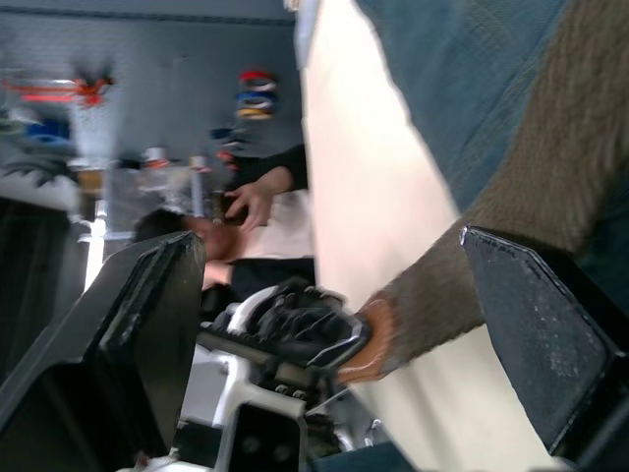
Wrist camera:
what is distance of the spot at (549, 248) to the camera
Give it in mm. Its depth is about 72 mm.
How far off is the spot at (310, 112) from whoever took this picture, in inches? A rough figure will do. 25 in.
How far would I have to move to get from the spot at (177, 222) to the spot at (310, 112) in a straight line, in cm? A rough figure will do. roughly 60 cm
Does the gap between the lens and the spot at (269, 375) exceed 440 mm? no
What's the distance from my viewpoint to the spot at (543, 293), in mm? 67 mm or so.
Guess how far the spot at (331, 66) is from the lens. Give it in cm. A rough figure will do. The spot at (331, 66) sits about 49 cm away.
